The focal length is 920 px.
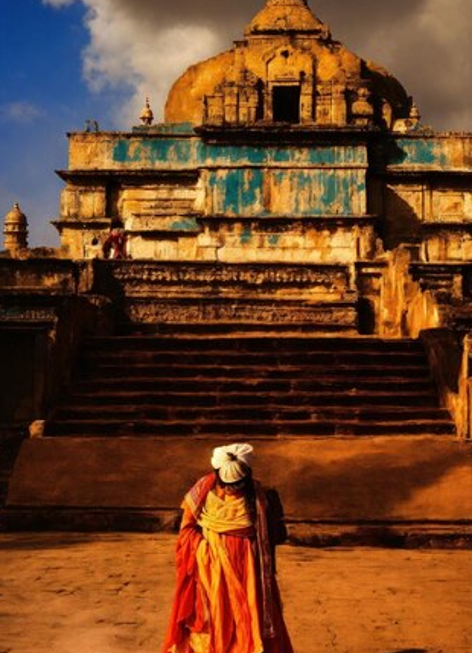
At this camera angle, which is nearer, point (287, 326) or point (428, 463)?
point (428, 463)

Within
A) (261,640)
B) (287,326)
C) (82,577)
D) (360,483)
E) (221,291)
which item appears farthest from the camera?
(221,291)

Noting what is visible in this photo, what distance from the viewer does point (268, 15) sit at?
32919mm

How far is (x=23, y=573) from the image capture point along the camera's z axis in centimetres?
758

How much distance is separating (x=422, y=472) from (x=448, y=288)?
4.96 m

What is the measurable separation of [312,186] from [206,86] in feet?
24.9

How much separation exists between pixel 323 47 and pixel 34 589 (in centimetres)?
2674

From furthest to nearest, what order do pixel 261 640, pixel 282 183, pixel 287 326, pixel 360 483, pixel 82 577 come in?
pixel 282 183 → pixel 287 326 → pixel 360 483 → pixel 82 577 → pixel 261 640

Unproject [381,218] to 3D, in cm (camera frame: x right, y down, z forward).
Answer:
(451, -336, 2833)

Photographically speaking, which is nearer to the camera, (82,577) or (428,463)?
(82,577)

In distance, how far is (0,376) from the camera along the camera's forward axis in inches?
512

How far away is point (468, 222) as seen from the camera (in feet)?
94.2

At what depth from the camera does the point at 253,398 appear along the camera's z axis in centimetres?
1160

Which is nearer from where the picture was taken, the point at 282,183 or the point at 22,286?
the point at 22,286

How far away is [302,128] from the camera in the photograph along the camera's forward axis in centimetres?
2731

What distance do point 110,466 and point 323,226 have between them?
17.9 meters

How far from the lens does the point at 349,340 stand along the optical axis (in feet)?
42.0

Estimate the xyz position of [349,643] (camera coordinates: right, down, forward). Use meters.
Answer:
(0.71, 1.99, 5.82)

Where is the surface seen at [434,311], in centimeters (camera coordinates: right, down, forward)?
(270, -21, 1239)

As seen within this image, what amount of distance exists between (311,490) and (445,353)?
3.17 m

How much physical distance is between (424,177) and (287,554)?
22.5 meters

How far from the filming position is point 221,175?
2746cm

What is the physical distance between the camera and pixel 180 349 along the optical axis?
12869 mm
